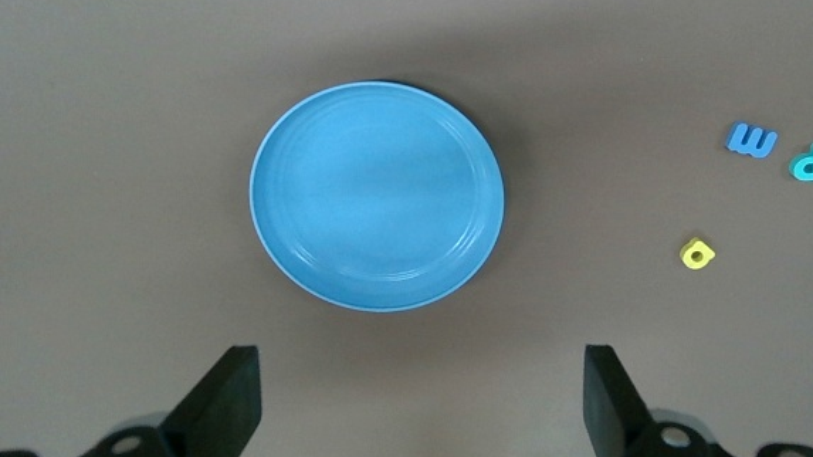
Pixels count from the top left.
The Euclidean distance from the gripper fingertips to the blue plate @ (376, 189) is 28.7 centimeters.
